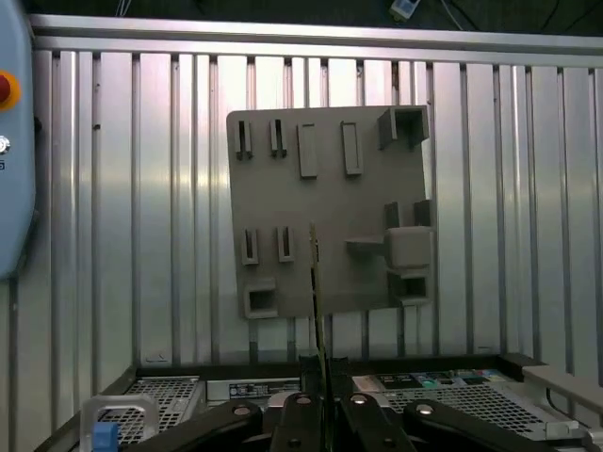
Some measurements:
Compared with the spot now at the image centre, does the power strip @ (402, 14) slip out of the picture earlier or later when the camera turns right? later
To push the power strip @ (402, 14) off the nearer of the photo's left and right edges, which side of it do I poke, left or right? left
